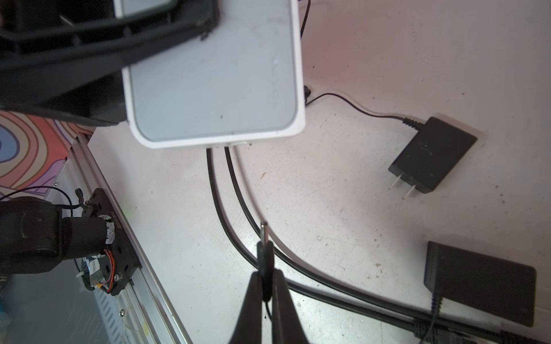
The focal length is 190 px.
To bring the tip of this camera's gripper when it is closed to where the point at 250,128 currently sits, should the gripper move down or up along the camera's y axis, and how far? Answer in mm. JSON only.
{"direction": "up", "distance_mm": 66}

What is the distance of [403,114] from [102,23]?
229 mm

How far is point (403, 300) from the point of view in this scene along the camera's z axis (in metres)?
0.165

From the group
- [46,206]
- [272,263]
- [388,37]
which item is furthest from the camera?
[46,206]

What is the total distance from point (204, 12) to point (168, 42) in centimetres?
1.7

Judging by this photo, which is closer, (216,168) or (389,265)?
(389,265)

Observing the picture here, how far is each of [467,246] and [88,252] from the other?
0.487 metres

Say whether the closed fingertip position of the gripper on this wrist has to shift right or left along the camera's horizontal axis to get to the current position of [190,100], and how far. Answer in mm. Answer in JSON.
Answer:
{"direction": "left", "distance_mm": 28}

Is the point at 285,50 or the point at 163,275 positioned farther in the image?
the point at 163,275

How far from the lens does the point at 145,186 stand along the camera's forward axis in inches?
13.57

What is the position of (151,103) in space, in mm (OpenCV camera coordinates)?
(-44, -25, 75)

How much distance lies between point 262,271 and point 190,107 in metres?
0.075

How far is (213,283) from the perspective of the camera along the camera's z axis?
0.815 feet

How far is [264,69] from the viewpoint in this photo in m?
0.074

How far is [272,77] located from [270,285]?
3.36 inches

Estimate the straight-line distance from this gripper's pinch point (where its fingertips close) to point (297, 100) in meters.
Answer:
0.080

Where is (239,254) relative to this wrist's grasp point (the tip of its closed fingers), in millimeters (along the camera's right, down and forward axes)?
(-30, 47, 146)

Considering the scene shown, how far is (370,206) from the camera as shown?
18.8 centimetres

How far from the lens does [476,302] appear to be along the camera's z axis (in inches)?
5.17

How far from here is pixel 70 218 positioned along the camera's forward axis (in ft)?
1.020

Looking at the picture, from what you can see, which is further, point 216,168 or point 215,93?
point 216,168

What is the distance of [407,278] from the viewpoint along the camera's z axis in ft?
0.547

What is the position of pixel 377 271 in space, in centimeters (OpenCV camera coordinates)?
(10.4, 8.6, 17.7)

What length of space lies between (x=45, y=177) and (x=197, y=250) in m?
0.529

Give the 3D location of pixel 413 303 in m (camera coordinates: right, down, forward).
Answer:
(0.126, 0.104, 0.162)

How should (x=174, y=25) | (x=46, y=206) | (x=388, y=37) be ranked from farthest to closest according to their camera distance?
(x=46, y=206), (x=388, y=37), (x=174, y=25)

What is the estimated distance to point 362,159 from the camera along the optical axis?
19.9cm
